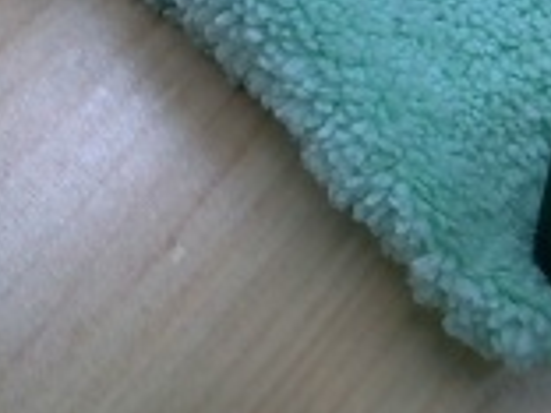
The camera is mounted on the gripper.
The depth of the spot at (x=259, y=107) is 0.117 m.
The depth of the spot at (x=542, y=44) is 0.103 m.
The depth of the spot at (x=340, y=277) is 0.112 m.
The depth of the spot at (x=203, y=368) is 0.105 m.
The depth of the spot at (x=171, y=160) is 0.112 m.
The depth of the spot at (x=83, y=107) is 0.111 m.
